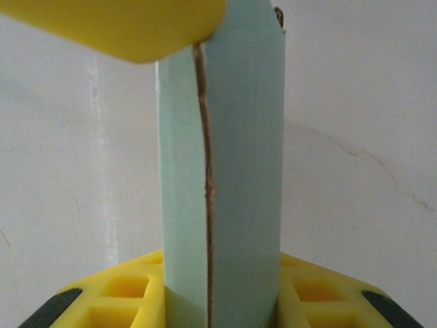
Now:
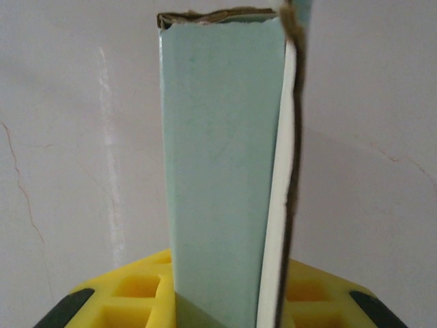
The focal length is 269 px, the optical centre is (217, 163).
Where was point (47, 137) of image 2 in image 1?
[10, 140]
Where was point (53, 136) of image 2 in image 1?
[16, 139]
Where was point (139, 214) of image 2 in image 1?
[103, 214]
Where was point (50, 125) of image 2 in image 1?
[13, 128]
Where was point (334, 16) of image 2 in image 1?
[287, 13]
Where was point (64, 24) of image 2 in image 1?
[24, 29]
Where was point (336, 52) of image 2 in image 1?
[289, 48]
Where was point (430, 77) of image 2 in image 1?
[382, 70]
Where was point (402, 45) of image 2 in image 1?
[354, 39]
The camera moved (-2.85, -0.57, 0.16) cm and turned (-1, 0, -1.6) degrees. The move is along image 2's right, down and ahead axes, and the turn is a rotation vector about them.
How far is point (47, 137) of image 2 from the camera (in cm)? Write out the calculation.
Same point in image 1: (10, 140)
Lens distortion: small
With the camera's turn undone = (10, 140) rotated by (1, 0, 1.6) degrees = (10, 129)
Shift in x = 10 − 47 = -37 px
Pixels from centre = 10 − 217 = -207 px
Depth = (focal length × move right − pixels from centre × move ahead) / shift = (269 × (-2.85) − (-207) × 0.16) / (-37) = (-766.65 − (-33.12)) / (-37) = -733.53 / (-37) = 19.8 cm
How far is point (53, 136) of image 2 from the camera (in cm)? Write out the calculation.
Same point in image 1: (16, 139)
Lens distortion: small
With the camera's turn undone = (16, 139) rotated by (1, 0, 1.6) degrees = (16, 129)
Shift in x = 16 − 53 = -37 px
Pixels from centre = 16 − 217 = -201 px
Depth = (focal length × move right − pixels from centre × move ahead) / shift = (269 × (-2.85) − (-201) × 0.16) / (-37) = (-766.65 − (-32.16)) / (-37) = -734.49 / (-37) = 19.9 cm
